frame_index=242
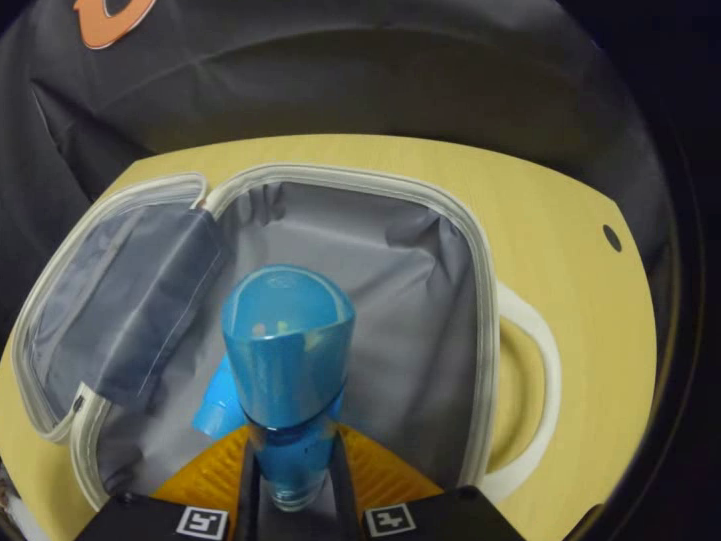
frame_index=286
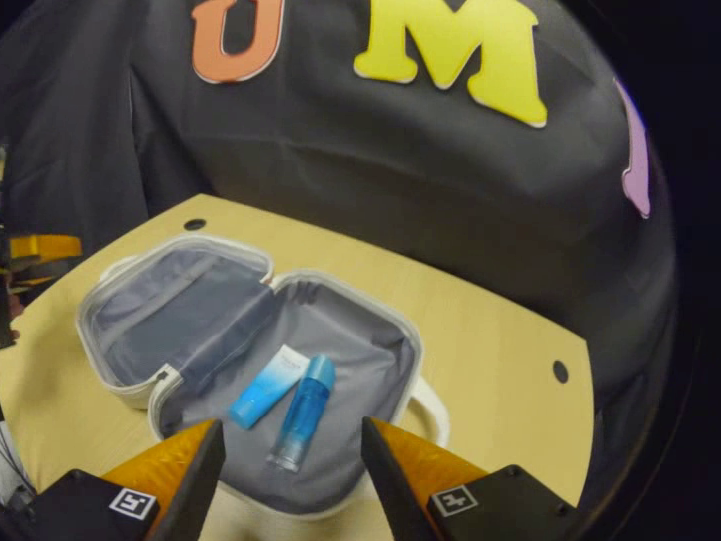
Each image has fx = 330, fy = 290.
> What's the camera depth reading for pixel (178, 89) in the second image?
~484 millimeters
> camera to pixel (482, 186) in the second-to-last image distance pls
~403 millimeters
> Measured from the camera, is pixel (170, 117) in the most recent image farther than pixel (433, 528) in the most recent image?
yes
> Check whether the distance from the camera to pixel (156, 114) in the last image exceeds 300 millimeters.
yes
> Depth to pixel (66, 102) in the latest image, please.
~419 millimeters
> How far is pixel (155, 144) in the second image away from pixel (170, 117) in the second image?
~84 millimeters
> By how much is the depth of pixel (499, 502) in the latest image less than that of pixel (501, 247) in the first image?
263 millimeters
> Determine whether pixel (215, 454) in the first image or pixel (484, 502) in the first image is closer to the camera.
pixel (484, 502) in the first image
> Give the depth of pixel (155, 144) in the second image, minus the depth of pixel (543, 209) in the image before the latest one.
193 millimeters
